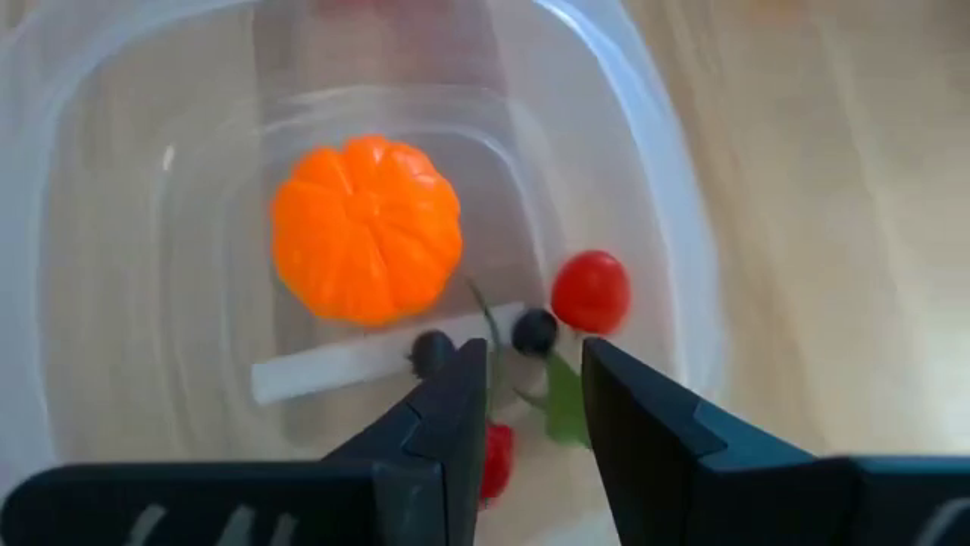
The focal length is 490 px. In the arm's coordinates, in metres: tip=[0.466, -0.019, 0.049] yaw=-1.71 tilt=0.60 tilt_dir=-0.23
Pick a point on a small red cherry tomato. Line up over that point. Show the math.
Small red cherry tomato: pixel (590, 291)
Spot straight below the gripper: (515, 372)
Offset right in the image ≈ 0.022 m
Offset up in the image ≈ 0.024 m
Image right, in the arm's axes = (cos(yaw), sin(yaw)) = (cos(-1.71), sin(-1.71)) = (-0.139, -0.990)
Image up, in the arm's axes = (-sin(yaw), cos(yaw)) = (0.990, -0.139)
Move = offset right · image right + offset up · image up = 0.022 · (-0.139, -0.990) + 0.024 · (0.990, -0.139) = (0.021, -0.025) m
Target = tip + move = (0.466, -0.019) + (0.021, -0.025) = (0.487, -0.044) m
Length of the move = √(0.021² + (-0.025)²) = 0.033 m
Lined up already (within 0.02 m)? 0.033 ≥ 0.02, so no
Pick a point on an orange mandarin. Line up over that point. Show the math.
Orange mandarin: pixel (366, 228)
Spot straight below the gripper: (515, 372)
Offset right in the image ≈ -0.043 m
Offset up in the image ≈ 0.034 m
Image right, in the arm's axes = (cos(yaw), sin(yaw)) = (cos(-1.71), sin(-1.71)) = (-0.139, -0.990)
Image up, in the arm's axes = (-sin(yaw), cos(yaw)) = (0.990, -0.139)
Move = offset right · image right + offset up · image up = -0.043 · (-0.139, -0.990) + 0.034 · (0.990, -0.139) = (0.040, 0.038) m
Target = tip + move = (0.466, -0.019) + (0.040, 0.038) = (0.506, 0.019) m
Length of the move = √(0.040² + 0.038²) = 0.055 m
Lined up already (within 0.02 m)? 0.055 ≥ 0.02, so no
